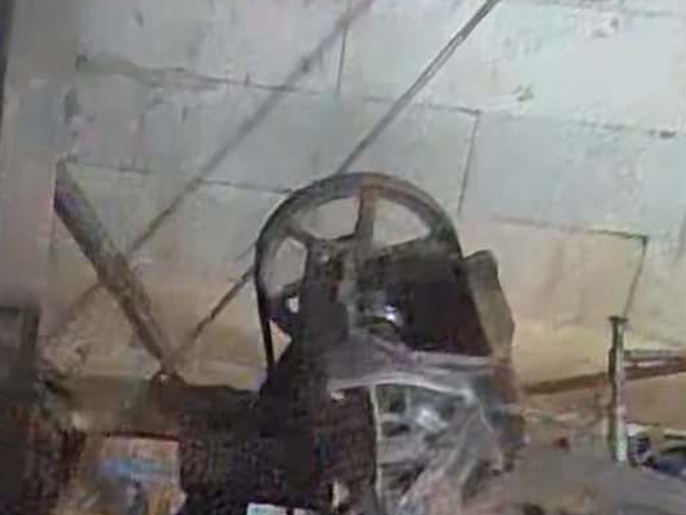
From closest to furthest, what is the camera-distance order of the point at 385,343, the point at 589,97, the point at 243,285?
the point at 385,343, the point at 243,285, the point at 589,97

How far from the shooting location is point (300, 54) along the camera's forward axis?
5.815 feet

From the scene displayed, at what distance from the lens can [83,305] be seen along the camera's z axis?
6.531ft

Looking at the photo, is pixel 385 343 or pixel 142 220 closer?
pixel 385 343

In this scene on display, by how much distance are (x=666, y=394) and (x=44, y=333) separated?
117.9cm

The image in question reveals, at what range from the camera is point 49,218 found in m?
2.00

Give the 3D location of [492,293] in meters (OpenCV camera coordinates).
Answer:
(0.145, 0.035, 1.066)

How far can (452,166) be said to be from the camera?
183.2cm

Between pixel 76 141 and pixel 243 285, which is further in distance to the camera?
pixel 76 141

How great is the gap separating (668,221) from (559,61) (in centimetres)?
41.5

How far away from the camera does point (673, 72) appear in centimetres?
176.5

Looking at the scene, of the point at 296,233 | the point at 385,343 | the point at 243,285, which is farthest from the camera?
the point at 243,285

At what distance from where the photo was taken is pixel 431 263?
43.05 inches

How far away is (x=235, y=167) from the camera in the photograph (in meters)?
1.90

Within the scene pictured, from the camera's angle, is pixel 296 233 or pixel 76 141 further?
pixel 76 141

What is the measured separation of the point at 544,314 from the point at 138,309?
0.77 meters

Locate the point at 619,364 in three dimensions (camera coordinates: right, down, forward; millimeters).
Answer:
(454, 177, 1828)

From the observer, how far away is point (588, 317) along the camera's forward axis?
2037mm

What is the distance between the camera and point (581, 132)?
5.974 ft

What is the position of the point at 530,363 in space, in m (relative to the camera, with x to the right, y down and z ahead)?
(0.349, 0.200, 2.059)

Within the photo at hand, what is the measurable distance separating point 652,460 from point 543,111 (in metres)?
0.74

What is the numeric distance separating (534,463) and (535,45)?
33.47 inches

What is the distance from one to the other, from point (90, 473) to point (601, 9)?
111.5cm
